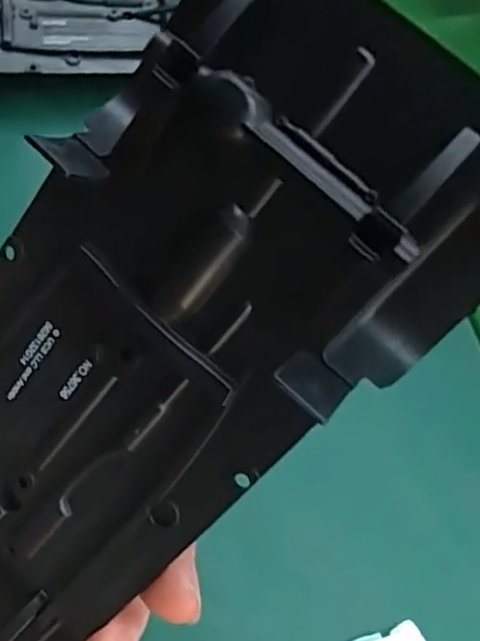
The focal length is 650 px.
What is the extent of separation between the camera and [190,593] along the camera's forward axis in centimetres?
12.8

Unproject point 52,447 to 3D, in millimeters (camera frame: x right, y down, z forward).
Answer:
(-40, 27, 131)

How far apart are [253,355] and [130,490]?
38mm

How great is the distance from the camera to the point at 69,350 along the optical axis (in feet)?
0.416

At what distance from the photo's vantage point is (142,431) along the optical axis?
12.3cm

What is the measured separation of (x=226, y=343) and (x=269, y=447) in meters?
0.020

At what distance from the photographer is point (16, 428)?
13.4 cm

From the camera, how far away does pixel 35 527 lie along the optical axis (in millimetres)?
135

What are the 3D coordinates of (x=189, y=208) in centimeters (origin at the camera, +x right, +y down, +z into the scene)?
(-0.9, -1.8, 11.2)

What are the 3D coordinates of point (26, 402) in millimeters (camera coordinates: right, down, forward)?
(-46, 18, 132)

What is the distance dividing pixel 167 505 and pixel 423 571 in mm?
139

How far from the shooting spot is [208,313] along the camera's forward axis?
0.117 metres

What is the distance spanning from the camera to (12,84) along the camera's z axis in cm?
27.7

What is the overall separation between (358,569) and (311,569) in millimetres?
18

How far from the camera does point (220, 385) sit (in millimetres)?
116

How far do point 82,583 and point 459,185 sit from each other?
104 mm

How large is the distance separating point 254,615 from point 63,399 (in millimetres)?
119

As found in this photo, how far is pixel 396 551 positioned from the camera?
0.736 ft
